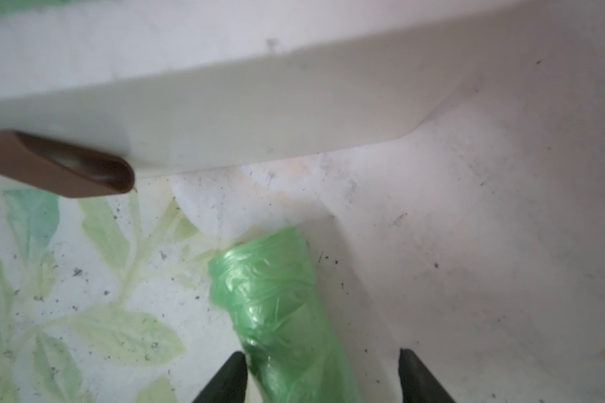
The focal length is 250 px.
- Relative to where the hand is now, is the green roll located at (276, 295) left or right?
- Going by the photo, left.
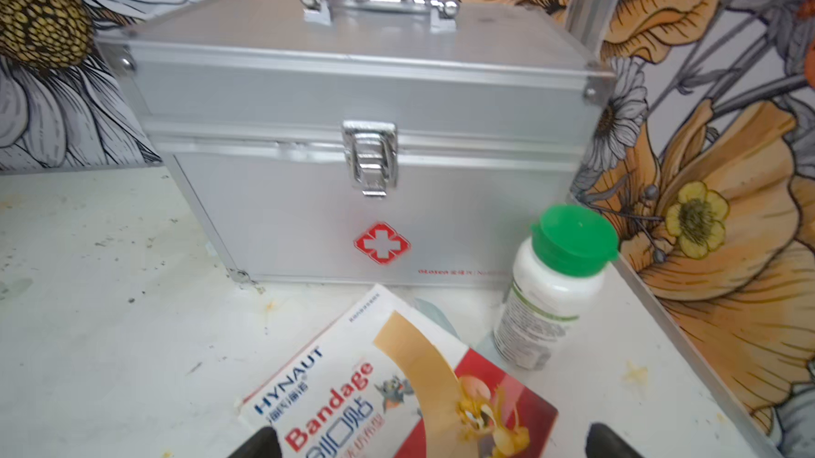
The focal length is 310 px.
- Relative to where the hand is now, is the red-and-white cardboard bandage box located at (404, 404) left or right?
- Going by the photo, left.
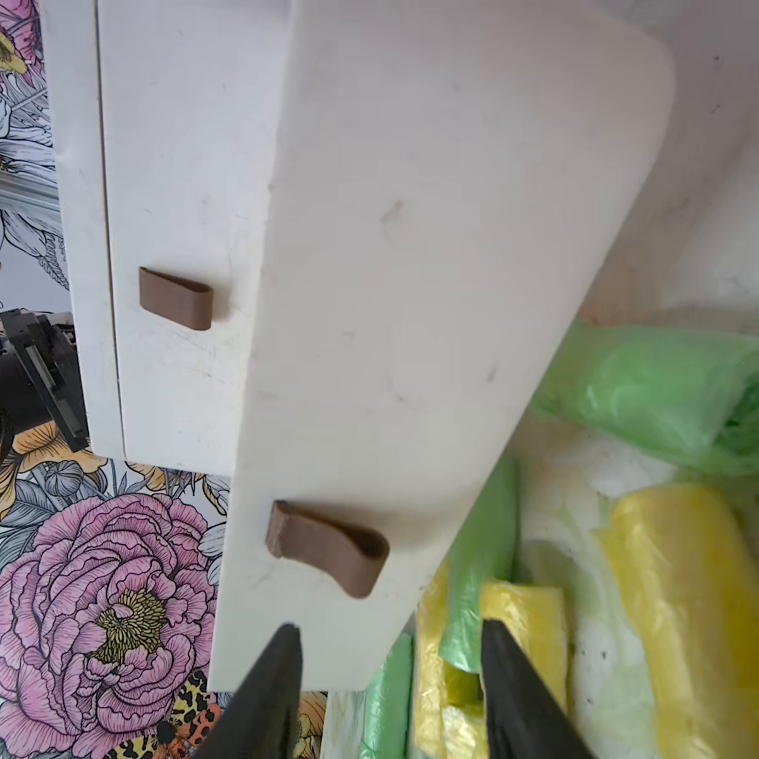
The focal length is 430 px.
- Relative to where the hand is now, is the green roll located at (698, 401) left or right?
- Going by the photo, right.
